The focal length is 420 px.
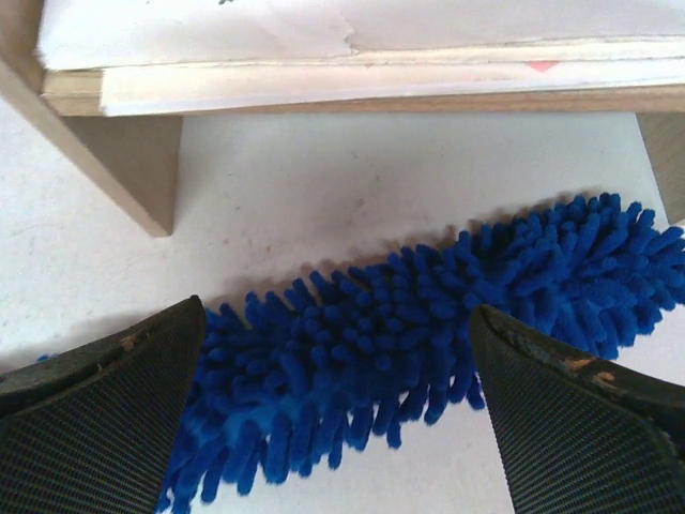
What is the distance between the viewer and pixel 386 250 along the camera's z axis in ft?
0.839

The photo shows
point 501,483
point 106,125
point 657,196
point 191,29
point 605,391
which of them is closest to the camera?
point 605,391

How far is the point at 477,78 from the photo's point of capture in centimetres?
13.6

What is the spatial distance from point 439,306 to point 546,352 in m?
0.096

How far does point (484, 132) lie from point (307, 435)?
223 millimetres

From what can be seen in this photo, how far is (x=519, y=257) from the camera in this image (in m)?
0.219

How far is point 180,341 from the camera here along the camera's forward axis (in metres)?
0.127

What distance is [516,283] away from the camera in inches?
8.29

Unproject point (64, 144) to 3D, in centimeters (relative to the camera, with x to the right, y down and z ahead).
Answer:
(-10.4, -4.4, 15.8)

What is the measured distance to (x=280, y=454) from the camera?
0.174 meters

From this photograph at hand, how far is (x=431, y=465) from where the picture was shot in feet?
0.719

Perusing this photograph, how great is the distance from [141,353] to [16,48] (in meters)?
0.100

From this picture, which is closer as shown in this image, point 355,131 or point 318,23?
point 318,23

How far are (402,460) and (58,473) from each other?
0.180 meters

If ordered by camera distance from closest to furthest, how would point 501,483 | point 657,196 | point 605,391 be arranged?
1. point 605,391
2. point 501,483
3. point 657,196

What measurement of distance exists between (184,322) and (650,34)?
172 mm

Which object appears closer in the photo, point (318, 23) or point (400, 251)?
point (318, 23)

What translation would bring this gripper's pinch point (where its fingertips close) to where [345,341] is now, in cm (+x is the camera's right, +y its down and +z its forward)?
(0.3, 1.8, 3.8)

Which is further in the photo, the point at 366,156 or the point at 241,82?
the point at 366,156

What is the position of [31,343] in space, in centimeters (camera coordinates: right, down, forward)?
(-17.0, 4.5, 23.0)

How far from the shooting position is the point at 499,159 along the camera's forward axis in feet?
0.915

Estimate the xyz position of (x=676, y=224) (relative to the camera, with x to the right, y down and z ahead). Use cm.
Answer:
(21.2, -2.4, 26.6)

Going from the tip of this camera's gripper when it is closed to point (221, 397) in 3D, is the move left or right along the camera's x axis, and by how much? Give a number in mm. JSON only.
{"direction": "left", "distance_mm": 48}

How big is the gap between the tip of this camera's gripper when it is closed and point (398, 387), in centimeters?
5.5

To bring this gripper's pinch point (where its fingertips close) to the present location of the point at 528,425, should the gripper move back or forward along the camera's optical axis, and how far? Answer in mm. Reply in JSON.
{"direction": "back", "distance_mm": 45}

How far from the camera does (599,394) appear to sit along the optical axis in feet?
0.251

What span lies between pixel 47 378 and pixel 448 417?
0.647ft
